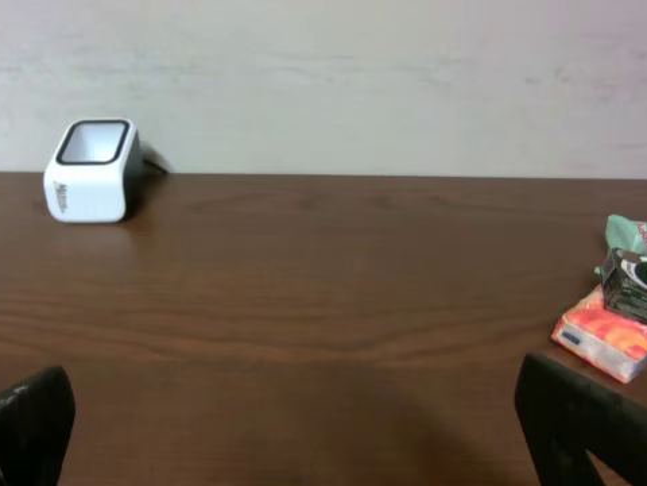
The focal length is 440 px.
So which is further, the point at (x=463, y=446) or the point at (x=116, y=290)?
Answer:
The point at (x=116, y=290)
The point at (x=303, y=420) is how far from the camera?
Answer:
Approx. 11.0 in
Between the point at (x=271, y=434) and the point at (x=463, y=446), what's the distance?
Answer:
Approx. 4.6 in
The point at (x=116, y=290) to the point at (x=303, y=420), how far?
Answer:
Approx. 8.4 in
